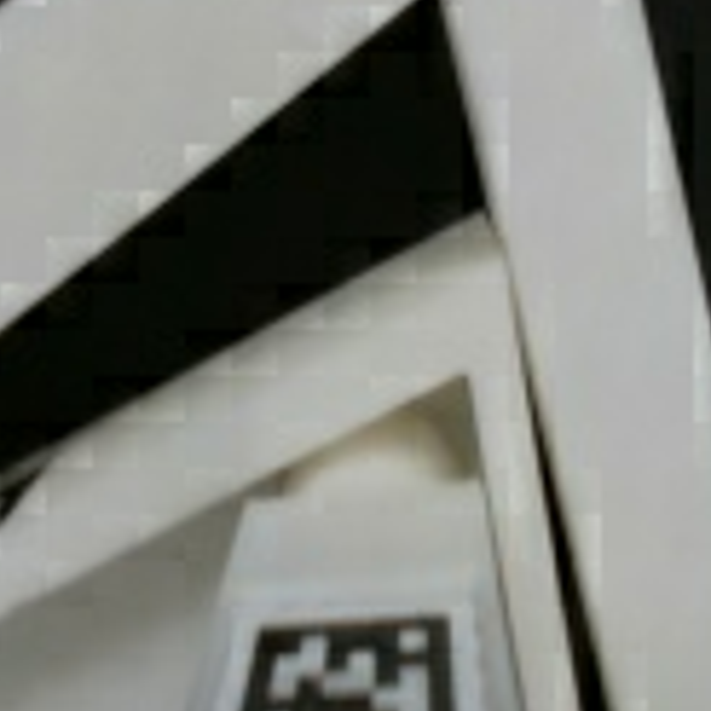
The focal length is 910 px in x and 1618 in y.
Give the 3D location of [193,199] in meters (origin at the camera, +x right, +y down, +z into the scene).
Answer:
(-0.025, -0.014, 0.142)

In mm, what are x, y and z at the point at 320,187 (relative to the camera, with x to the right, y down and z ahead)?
(-5, -15, 141)

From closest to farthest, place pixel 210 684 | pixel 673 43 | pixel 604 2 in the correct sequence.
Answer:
pixel 210 684
pixel 604 2
pixel 673 43

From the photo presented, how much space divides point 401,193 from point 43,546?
2.35 inches

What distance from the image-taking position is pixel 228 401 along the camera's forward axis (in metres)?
0.119

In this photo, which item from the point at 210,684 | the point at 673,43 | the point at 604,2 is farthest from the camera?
the point at 673,43

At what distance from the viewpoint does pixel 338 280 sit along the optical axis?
0.466ft

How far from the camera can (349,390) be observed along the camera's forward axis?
0.377 feet

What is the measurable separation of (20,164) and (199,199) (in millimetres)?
33

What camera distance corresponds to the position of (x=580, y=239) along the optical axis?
0.111 metres

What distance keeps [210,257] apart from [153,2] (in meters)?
0.035

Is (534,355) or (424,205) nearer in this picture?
(534,355)

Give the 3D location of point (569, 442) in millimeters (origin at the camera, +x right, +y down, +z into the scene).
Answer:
(27, 6, 115)

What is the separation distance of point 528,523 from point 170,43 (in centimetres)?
5.5

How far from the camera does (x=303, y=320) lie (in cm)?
13.5

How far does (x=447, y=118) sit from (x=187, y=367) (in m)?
0.046

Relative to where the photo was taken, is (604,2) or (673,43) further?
(673,43)

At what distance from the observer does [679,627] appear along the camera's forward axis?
117mm

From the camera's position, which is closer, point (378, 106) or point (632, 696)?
point (632, 696)

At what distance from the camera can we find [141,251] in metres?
0.143

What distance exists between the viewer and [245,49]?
111mm

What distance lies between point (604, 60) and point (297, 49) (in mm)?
36

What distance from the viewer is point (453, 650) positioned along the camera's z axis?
0.088 metres
